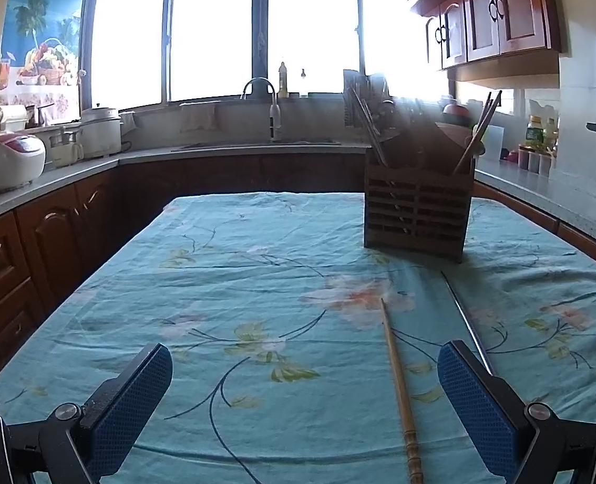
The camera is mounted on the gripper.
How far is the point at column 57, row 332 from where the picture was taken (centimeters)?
24.7 centimeters
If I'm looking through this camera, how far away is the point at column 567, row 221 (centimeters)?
48.9 centimeters
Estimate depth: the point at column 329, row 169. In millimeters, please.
1417 millimeters
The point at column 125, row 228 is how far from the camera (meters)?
1.491 meters
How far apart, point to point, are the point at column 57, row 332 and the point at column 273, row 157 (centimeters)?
124.8 centimeters
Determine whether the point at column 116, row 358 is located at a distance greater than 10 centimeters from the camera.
yes
